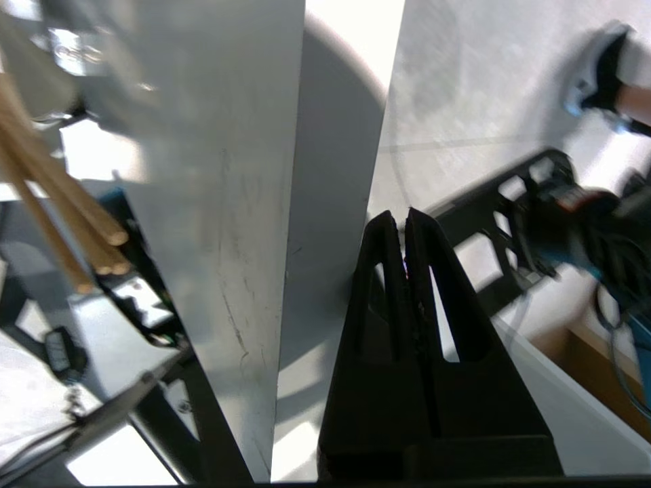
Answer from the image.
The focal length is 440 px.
The camera is separated from point (13, 427) by 101.3 cm.
Relative to the camera, point (20, 390) sits at a depth of 97.9 cm.
The camera is separated from point (171, 427) by 36.1 cm.
Point (178, 403) sits 36.7 cm from the camera.
